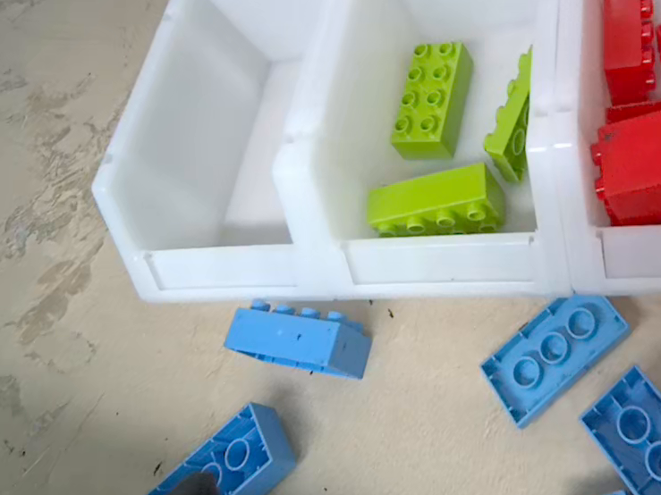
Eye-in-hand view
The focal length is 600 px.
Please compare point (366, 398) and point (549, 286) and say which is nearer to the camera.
Closer: point (549, 286)
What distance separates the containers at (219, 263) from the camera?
I'd say 34.5 centimetres.
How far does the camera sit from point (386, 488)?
29.3 centimetres, roughly.
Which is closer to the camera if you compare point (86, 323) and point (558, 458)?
point (558, 458)
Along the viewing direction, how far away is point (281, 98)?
The depth is 43.0 centimetres.
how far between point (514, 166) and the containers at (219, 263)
The distance is about 15.9 centimetres.
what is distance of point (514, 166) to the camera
29.7 centimetres or so.
